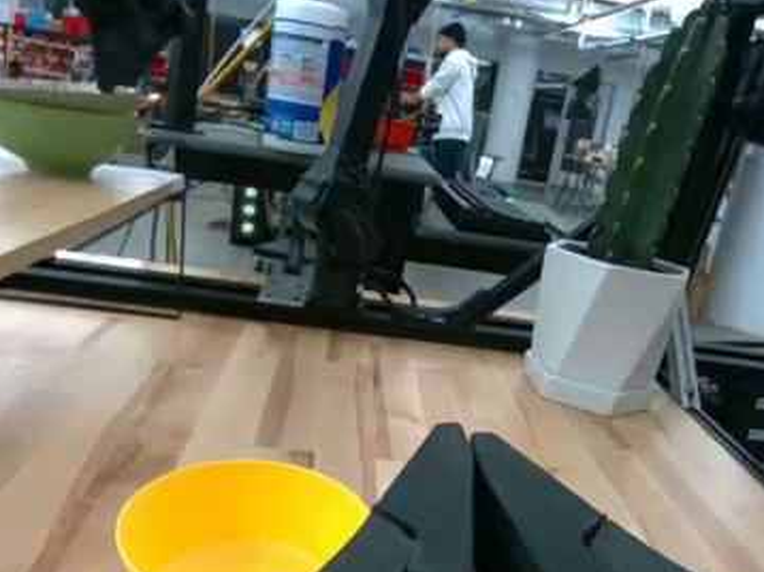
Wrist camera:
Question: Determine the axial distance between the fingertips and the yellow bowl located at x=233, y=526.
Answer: 0.249 m

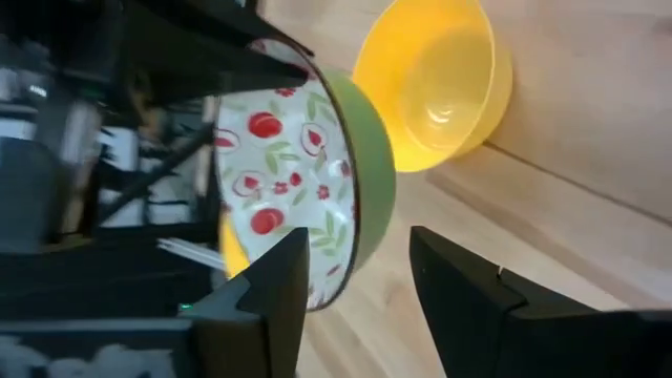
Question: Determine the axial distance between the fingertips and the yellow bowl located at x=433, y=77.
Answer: 0.181 m

